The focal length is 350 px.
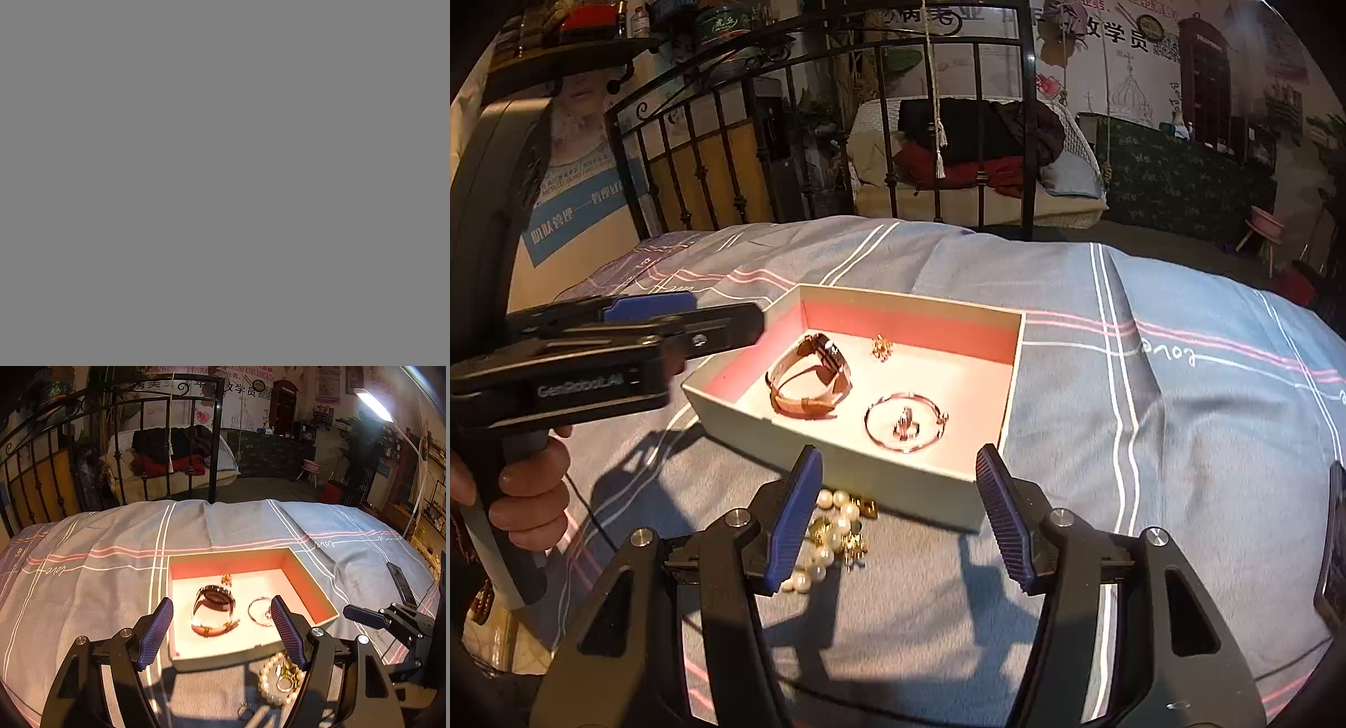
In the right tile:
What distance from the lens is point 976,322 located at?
0.839 feet

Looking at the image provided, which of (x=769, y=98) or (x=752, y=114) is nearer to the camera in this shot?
(x=752, y=114)

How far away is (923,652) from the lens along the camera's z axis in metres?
0.110

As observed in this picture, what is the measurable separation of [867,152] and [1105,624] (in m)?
1.672

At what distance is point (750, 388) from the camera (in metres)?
0.263

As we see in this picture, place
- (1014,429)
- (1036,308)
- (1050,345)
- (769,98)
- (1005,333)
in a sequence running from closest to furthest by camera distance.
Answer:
(1014,429) → (1005,333) → (1050,345) → (1036,308) → (769,98)

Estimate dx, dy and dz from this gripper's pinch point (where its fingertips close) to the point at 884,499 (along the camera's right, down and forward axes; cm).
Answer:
(-0.7, 3.5, 4.1)

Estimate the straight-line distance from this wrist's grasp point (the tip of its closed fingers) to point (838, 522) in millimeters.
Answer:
66

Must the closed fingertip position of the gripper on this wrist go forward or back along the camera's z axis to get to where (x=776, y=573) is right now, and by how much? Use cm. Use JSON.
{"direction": "back", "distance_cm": 6.8}

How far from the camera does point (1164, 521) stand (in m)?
0.142

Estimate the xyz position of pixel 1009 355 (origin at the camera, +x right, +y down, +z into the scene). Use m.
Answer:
(0.089, -0.005, 0.261)

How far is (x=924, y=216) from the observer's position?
1.236 metres

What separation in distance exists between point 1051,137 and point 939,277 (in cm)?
142.0

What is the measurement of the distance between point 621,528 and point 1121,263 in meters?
0.569

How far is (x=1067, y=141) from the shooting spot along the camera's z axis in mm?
1254

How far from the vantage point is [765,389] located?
10.29 inches

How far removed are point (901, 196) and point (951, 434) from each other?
1232 mm

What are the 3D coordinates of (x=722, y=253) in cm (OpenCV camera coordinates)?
(-28.2, -17.7, 49.0)

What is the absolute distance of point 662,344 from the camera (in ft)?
0.290

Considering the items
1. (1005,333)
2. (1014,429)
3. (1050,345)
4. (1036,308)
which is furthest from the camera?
(1036,308)

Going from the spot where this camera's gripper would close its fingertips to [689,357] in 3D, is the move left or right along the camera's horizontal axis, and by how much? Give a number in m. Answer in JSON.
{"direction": "left", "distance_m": 0.076}

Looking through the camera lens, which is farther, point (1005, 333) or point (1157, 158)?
point (1157, 158)

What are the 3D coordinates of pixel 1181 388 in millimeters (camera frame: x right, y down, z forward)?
(221, 20, 199)

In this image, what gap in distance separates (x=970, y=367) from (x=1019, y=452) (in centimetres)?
8.9

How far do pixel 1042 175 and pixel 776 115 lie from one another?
1147 millimetres

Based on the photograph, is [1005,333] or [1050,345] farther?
[1050,345]

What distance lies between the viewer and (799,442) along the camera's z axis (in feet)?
0.549
